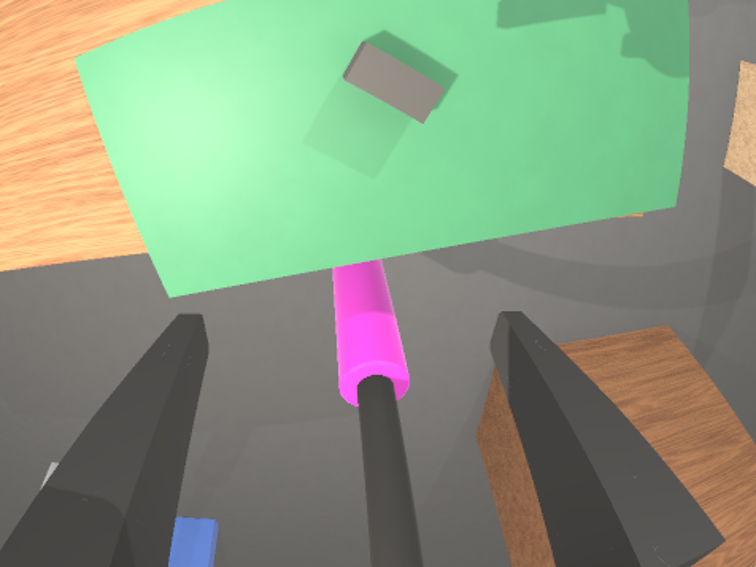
the block @ (x=393, y=81) L/R of the fingertips - Right
remaining stroke from the gripper tips to the block @ (x=393, y=81) - 10.1 in
range to the surface at (x=553, y=143) - 14.5 in
L/R of the surface at (x=553, y=143) w.r.t. gripper - Right
the surface at (x=104, y=107) lateral offset from the jaws - Left 8.3 in
the surface at (x=38, y=35) depth along approach from fingertips - 11.6 in
